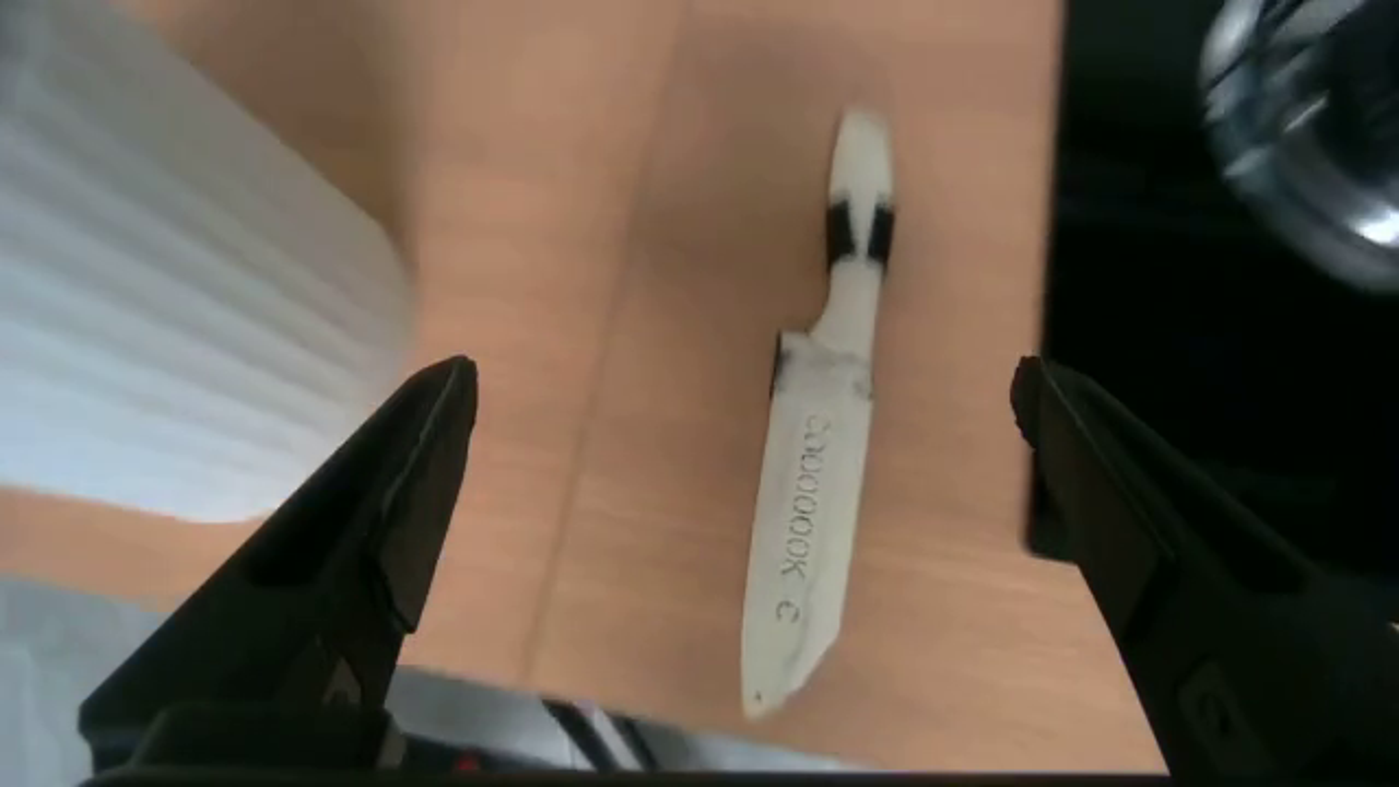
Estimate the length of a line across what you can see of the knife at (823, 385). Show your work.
Actual span ~ 29.4 cm
Edges: (782, 704), (859, 110)
Apparent span = sqrt((859 - 782)**2 + (704 - 110)**2) = 599 px
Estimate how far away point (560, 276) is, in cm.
36.4
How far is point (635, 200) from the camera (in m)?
0.374
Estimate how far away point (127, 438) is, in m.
0.220
